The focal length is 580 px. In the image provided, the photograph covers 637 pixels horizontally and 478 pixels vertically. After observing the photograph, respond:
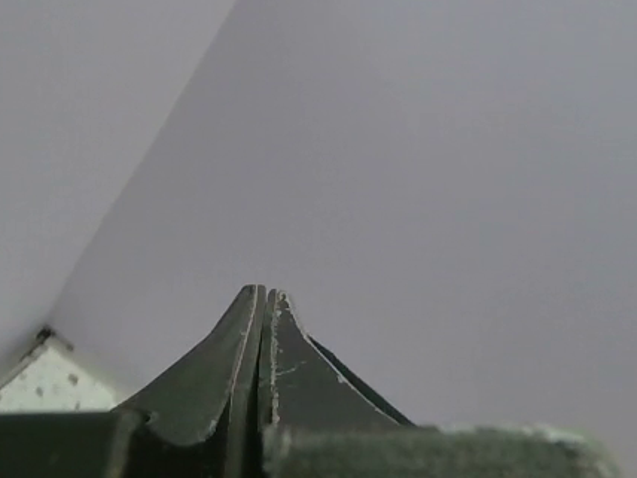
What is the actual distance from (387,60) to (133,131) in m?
0.325

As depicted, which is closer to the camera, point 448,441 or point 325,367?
point 448,441

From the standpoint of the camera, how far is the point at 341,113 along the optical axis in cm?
72.9

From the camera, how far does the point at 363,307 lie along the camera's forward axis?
0.808m

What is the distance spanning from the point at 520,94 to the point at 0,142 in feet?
1.825

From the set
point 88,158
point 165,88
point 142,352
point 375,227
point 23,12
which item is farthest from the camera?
point 142,352

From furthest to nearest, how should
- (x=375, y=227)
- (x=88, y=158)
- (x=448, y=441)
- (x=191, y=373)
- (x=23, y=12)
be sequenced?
1. (x=375, y=227)
2. (x=88, y=158)
3. (x=23, y=12)
4. (x=191, y=373)
5. (x=448, y=441)

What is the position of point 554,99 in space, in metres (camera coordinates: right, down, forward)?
(0.277, -0.165, 0.680)

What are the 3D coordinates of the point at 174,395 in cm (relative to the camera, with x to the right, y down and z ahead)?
(-2.0, 2.2, 8.2)

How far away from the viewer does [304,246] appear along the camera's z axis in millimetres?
795

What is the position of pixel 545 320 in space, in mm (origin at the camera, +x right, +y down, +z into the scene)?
(294, 106, 769)

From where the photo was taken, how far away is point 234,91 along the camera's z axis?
746 millimetres

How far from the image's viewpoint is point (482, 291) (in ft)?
2.529

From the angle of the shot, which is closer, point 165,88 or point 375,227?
point 165,88

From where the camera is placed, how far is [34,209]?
1.995 feet

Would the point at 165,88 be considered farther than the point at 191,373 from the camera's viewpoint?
Yes

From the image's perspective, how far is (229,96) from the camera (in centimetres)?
75.0

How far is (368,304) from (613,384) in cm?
33.6

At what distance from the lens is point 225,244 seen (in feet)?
2.679

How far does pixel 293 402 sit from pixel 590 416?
0.840 metres

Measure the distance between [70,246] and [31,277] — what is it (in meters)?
0.071

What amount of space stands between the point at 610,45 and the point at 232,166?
0.481 m

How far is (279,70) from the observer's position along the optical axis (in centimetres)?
72.7
